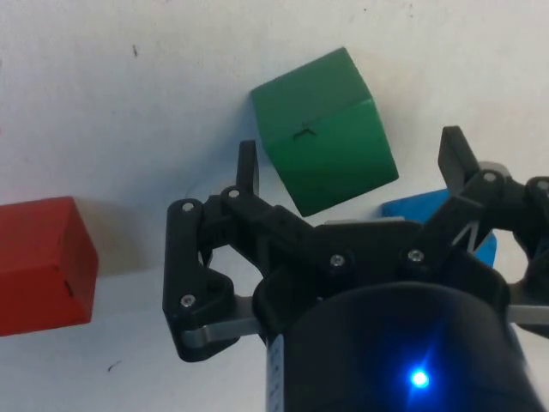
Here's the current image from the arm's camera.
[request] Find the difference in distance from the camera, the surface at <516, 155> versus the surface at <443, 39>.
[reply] 58 mm.
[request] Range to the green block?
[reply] It's 221 mm away.
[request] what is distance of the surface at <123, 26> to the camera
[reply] It's about 227 mm away.
